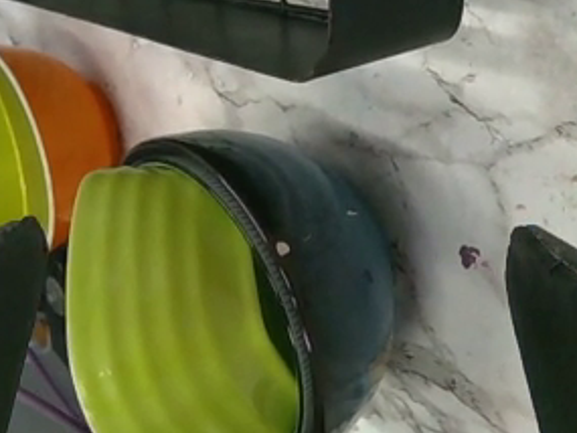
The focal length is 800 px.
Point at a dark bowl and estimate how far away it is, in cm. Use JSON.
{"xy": [320, 245], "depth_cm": 24.0}
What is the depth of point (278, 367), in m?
0.230
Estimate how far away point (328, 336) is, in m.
0.232
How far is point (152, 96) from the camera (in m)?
0.397
